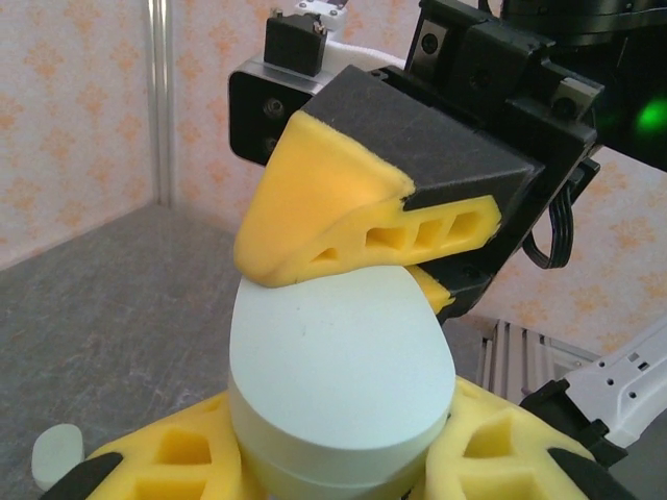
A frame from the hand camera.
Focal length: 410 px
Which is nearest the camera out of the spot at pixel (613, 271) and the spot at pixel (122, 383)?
The spot at pixel (122, 383).
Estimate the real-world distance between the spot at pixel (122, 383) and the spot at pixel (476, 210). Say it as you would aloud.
Fifty-one centimetres.
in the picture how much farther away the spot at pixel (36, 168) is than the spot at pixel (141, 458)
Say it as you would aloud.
Fifty-six centimetres.
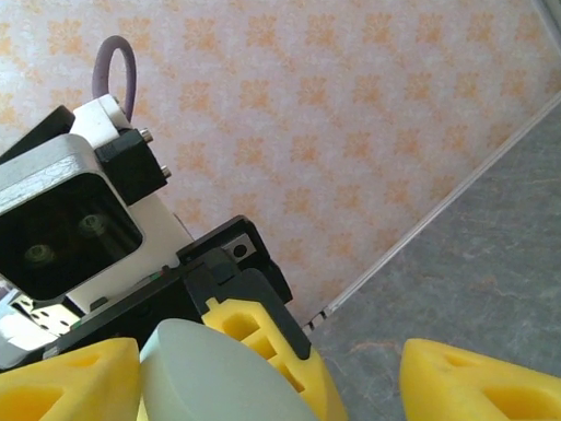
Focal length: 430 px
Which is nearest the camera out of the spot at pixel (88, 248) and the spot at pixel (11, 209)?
The spot at pixel (11, 209).
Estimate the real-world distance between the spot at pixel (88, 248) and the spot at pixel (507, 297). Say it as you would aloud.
Fifty-three centimetres.
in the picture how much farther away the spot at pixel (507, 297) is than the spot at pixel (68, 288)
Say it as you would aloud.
Thirty-nine centimetres.
